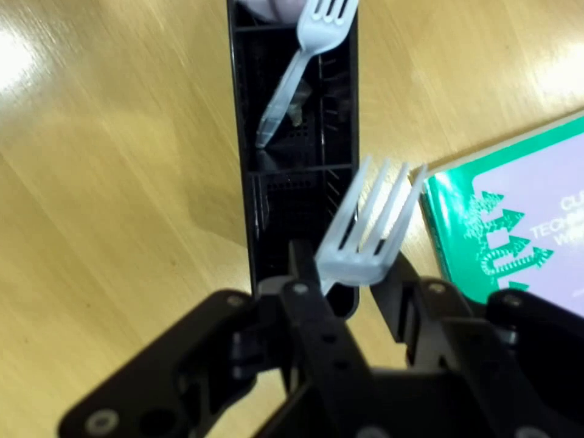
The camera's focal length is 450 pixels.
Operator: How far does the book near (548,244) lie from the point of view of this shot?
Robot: 14.7 in
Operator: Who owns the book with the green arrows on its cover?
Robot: I can't tell who owns the book from this photo.
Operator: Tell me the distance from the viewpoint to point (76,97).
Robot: 12.0 in
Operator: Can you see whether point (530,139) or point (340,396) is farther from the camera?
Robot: point (530,139)
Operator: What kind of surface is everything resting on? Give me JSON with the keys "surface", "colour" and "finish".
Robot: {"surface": "wood-grained tabletop", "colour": "light yellowish brown", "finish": "shiny"}
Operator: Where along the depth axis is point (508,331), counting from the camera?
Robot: 4.7 in
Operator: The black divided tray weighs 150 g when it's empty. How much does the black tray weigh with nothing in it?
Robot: The black tray weighs 150 g when it's empty.
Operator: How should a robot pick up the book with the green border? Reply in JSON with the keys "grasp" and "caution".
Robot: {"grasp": "slide it to the table's edge or lift one edge, then pinch the cover and pages together", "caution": "grip all the pages so that the cover doesn't bend or tear"}
